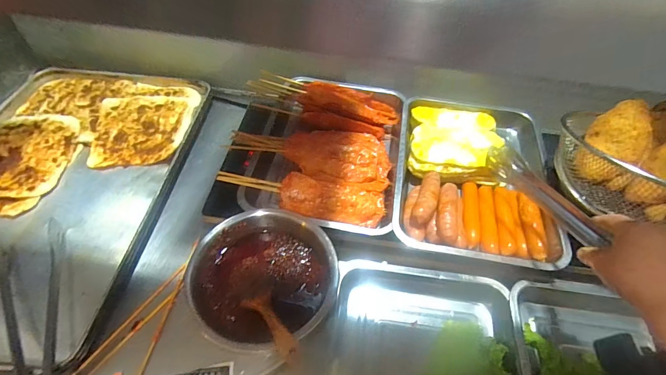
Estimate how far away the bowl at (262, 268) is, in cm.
49.3
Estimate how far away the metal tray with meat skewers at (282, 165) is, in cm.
65.4
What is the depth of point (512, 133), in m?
0.581
